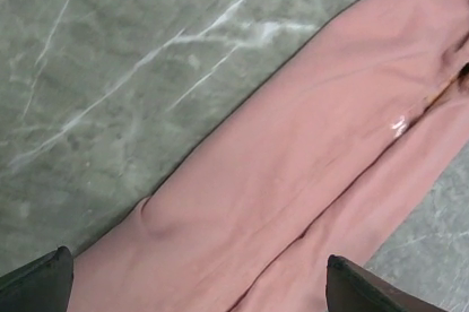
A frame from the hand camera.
Robot, how far forward along the tool axis is the pink cloth at x=200, y=292 from your fingertips?
(1) 7 cm
(2) 14 cm

1

